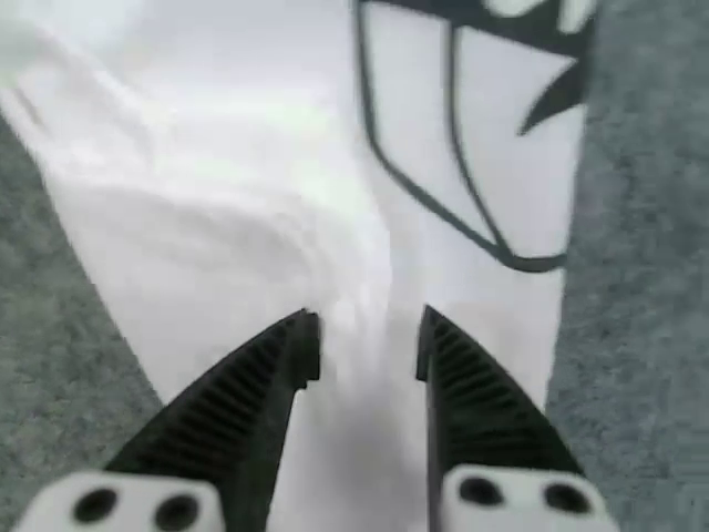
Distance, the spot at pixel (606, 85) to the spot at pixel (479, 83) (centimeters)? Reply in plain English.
~3.3cm
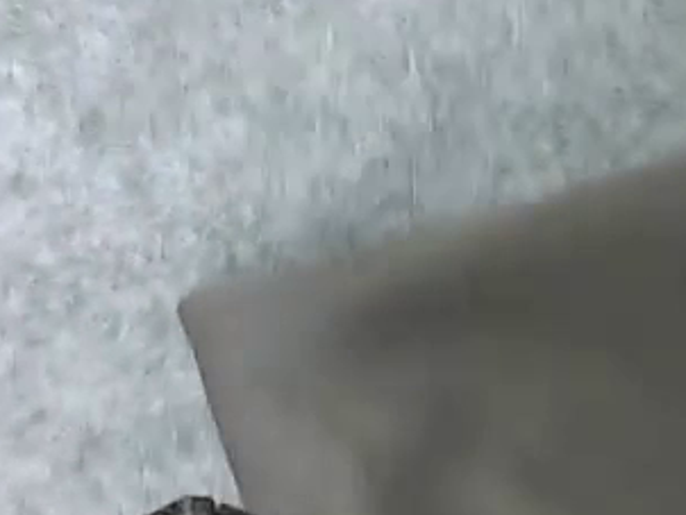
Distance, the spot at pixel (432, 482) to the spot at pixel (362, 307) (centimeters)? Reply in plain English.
~3.3cm
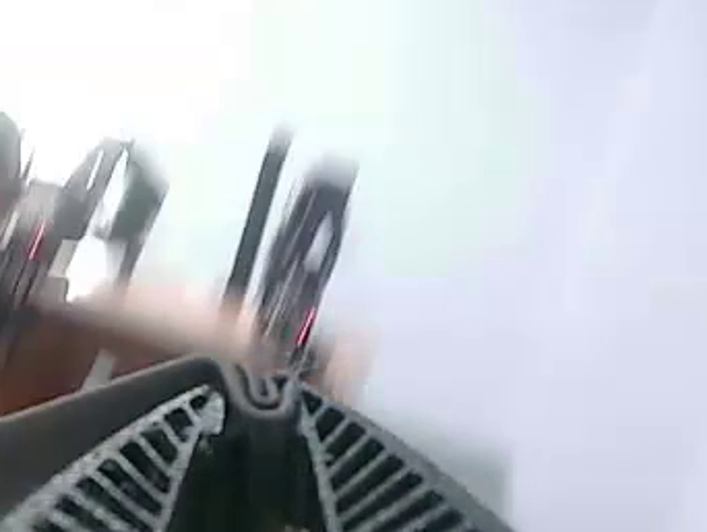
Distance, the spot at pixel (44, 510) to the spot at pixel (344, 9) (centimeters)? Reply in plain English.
~166.3cm
